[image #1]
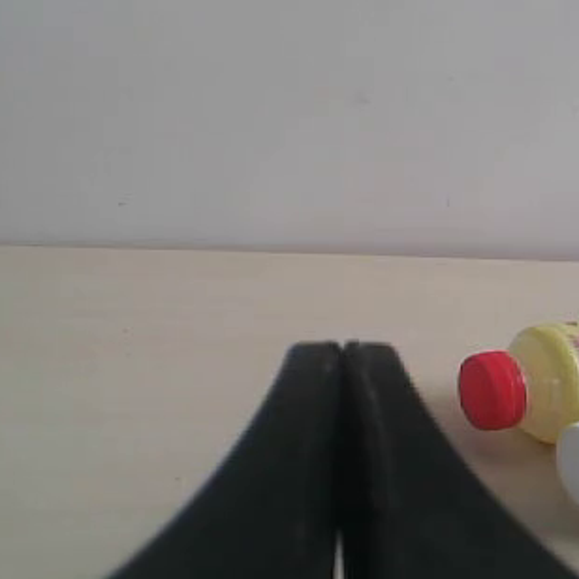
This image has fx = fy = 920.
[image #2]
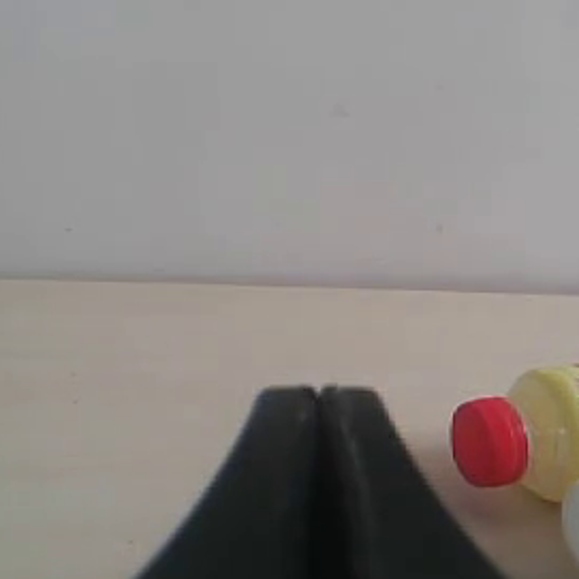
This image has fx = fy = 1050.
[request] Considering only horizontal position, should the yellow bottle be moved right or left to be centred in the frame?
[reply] left
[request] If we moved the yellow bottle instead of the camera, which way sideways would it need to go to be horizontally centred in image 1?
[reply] left
